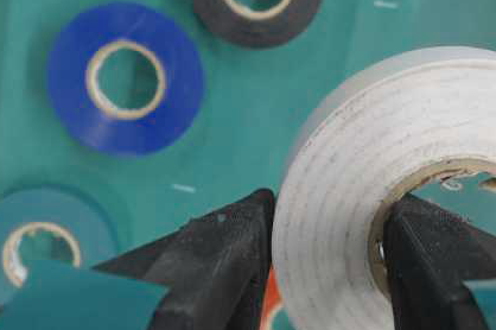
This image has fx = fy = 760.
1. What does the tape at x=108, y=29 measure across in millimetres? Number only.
76
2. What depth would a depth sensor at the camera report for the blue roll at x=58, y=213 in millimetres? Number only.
388
